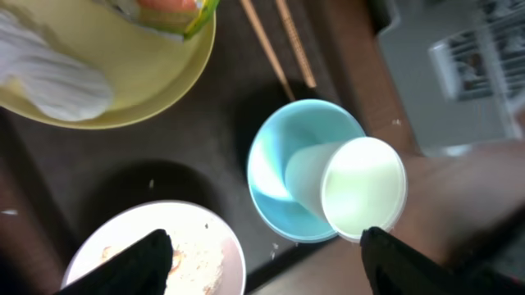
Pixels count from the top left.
### Before grasping, the arm should get the cup into the image centre. Should the camera yaw left or right?
Right.

### If the cup slid sideways at a constant speed, which way, right or left, would get it out of the photo sooner?
Right.

### Compared with panning left, does panning the camera right carry more or less chance of the plate near (152, 65) blocking the middle of the view?
Less.

